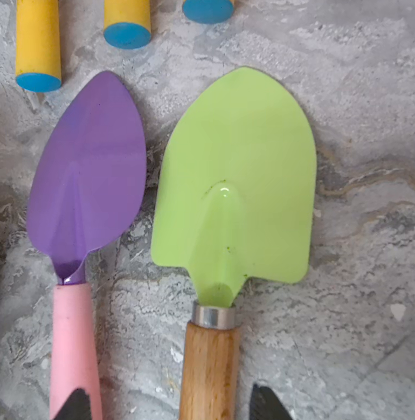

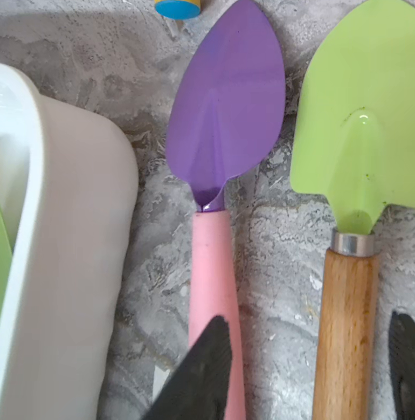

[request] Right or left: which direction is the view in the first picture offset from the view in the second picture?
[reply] right
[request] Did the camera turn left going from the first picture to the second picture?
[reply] yes
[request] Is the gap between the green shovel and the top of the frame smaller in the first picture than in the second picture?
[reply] no
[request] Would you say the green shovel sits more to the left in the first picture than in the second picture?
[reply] yes
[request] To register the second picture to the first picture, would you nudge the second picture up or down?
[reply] down
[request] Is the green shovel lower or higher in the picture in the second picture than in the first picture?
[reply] higher
